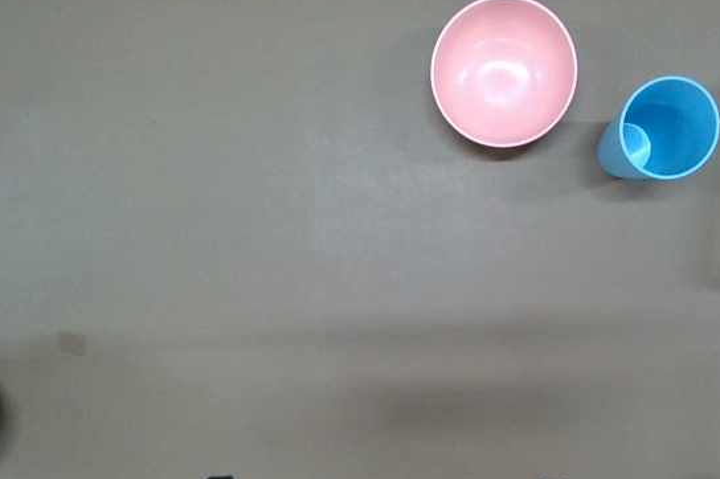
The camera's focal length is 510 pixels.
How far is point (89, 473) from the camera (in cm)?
58.6
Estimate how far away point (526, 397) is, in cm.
56.3
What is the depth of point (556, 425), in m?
0.566
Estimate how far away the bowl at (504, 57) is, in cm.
47.5
